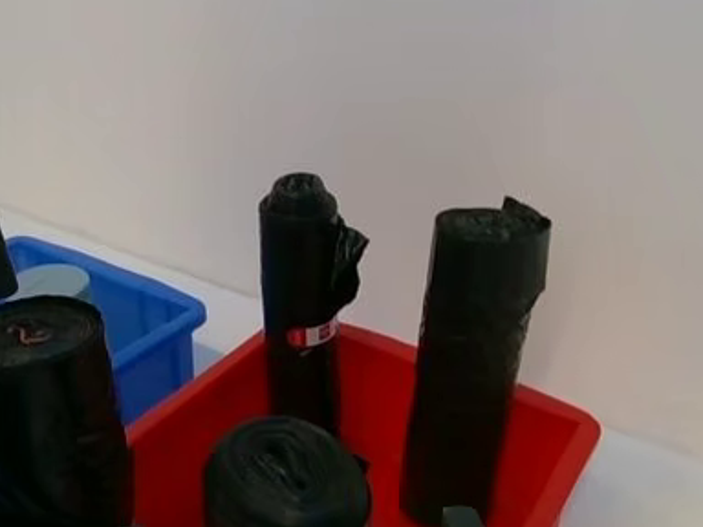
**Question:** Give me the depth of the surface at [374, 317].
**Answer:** Approx. 52.2 cm

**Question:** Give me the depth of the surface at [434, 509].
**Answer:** Approx. 36.0 cm

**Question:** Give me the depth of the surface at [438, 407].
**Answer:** Approx. 33.9 cm

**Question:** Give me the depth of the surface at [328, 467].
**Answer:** Approx. 16.8 cm

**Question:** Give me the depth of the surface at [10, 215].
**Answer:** Approx. 68.8 cm

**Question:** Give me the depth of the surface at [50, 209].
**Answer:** Approx. 66.4 cm

